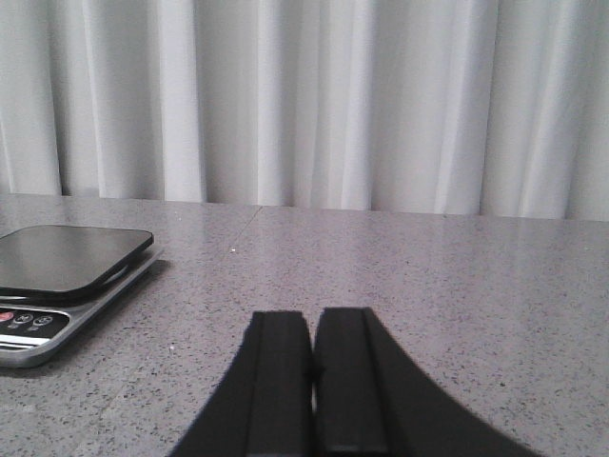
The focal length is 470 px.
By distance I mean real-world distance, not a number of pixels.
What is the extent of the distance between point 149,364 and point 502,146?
58.6cm

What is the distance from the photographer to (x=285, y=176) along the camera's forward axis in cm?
73.2

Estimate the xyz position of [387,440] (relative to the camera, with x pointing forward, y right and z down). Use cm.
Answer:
(6.9, 1.3, 3.2)

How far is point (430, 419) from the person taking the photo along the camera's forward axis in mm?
67

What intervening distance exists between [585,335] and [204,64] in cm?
58.7

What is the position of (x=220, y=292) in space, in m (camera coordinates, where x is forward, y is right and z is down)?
(0.426, -0.074, 0.068)

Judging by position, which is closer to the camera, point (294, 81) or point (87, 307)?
point (87, 307)

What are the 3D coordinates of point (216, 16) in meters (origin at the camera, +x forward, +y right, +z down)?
(0.687, -0.124, -0.292)

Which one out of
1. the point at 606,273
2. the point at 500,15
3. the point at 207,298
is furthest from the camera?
the point at 500,15

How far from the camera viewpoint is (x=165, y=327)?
365mm

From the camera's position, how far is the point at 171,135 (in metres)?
0.726

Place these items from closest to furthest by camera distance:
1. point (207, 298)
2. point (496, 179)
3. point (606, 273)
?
point (207, 298)
point (606, 273)
point (496, 179)

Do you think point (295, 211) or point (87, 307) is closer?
point (87, 307)

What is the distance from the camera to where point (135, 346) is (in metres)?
0.339

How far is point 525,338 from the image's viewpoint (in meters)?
0.365

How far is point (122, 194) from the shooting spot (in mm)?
758

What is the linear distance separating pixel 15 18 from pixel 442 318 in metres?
0.719

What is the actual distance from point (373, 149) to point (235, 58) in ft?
0.812

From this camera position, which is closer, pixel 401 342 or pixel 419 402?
pixel 419 402

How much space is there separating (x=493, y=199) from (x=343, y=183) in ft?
0.749

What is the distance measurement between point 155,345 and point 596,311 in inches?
14.61

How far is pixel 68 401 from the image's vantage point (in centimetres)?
28.0

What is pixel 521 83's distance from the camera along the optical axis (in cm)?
66.9
